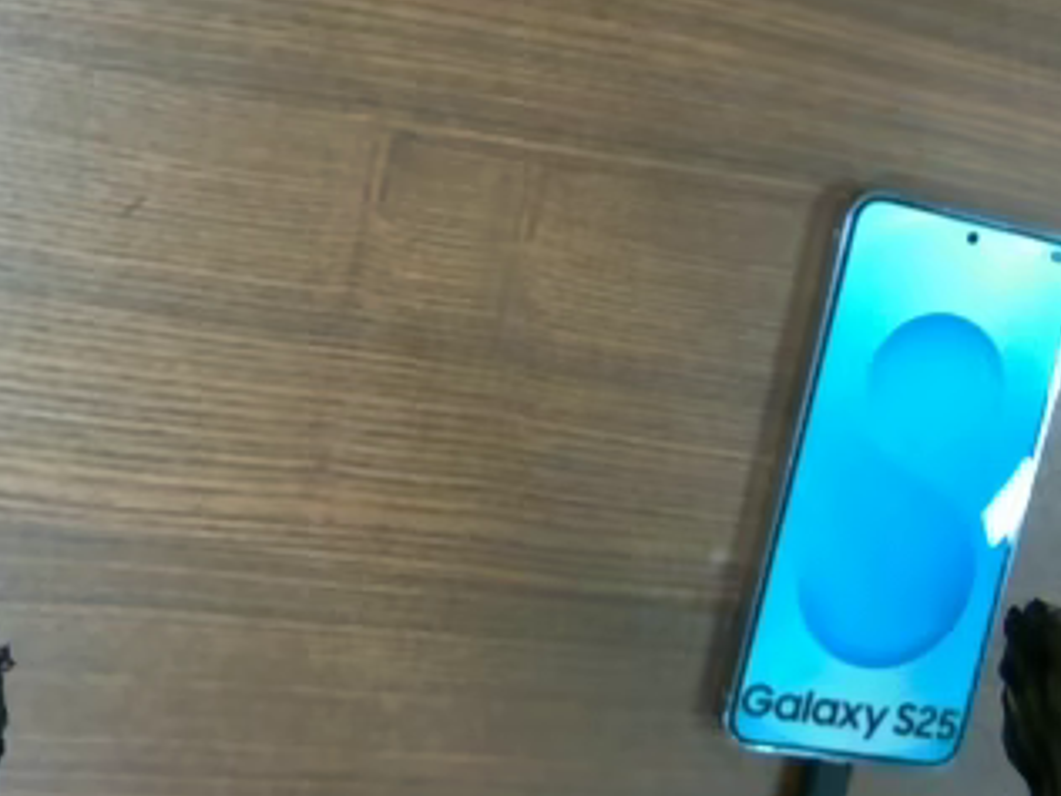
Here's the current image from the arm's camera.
- Report the longest visible dimension of the phone at column 951, row 287. Measure in m. Round it.
- approximately 0.14 meters
